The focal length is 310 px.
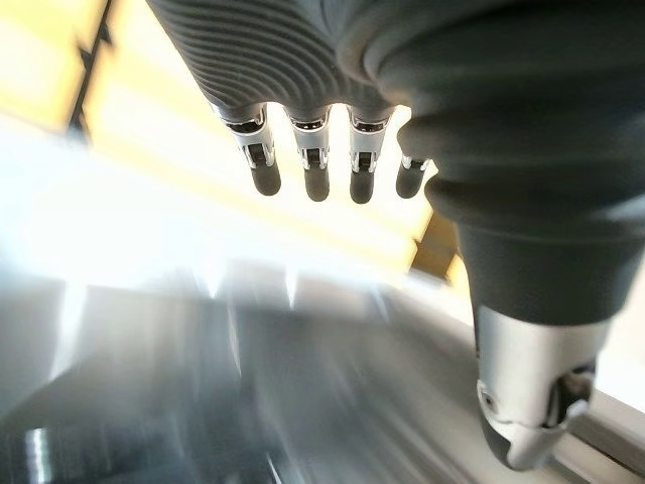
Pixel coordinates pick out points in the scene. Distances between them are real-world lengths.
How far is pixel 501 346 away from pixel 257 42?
84 millimetres

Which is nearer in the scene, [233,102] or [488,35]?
[488,35]

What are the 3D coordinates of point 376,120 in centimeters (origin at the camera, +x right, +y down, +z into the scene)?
(1.8, -5.3, 12.0)

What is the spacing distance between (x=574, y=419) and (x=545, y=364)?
19mm

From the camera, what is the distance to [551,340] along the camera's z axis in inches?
2.42

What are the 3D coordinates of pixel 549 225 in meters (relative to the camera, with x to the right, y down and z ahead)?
(0.036, -0.006, 0.052)

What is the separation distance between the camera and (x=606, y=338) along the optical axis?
0.201 ft

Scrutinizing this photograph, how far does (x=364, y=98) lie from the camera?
8.4 centimetres

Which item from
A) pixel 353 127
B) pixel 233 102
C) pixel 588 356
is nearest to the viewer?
pixel 588 356

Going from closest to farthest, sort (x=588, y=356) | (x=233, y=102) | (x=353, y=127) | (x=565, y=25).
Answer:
1. (x=565, y=25)
2. (x=588, y=356)
3. (x=233, y=102)
4. (x=353, y=127)

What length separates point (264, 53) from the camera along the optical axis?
7.0 centimetres

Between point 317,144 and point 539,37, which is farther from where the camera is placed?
point 317,144

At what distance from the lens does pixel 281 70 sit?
7.5cm

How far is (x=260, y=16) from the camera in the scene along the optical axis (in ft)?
0.202

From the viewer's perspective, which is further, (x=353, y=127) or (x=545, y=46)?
(x=353, y=127)

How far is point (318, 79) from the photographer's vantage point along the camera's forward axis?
7.7cm

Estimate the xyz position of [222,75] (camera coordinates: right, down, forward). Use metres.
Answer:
(-0.027, -0.047, 0.080)

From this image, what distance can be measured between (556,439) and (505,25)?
87mm

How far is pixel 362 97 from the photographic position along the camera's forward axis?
0.275ft

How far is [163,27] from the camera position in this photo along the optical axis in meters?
0.071

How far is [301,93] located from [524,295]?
7.2 cm

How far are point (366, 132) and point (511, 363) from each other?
0.111m
